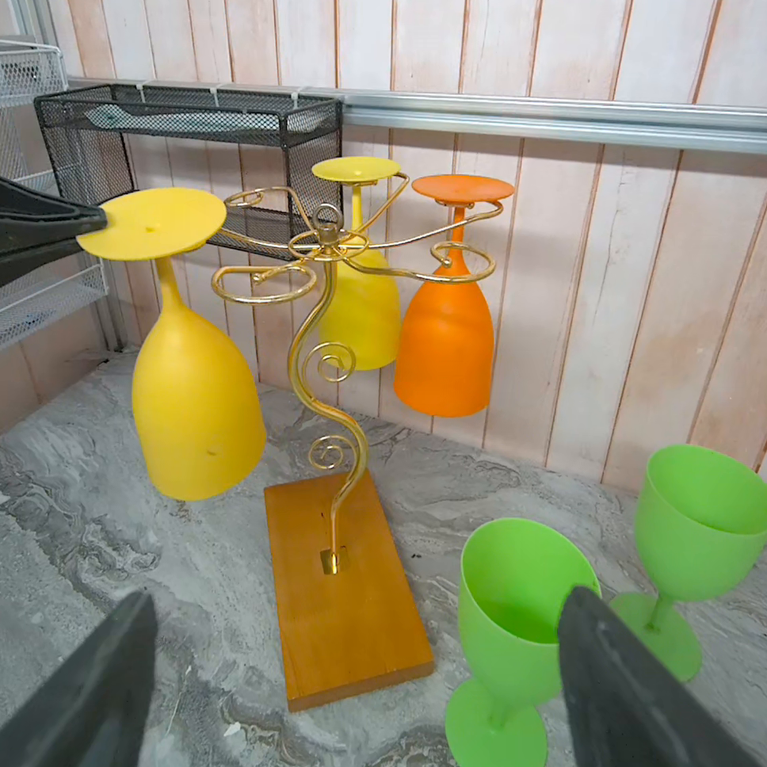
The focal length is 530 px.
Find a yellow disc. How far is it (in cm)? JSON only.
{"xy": [163, 220], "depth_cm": 28.7}
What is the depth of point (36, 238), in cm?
25.0
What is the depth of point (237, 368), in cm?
34.5
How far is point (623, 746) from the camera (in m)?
0.077
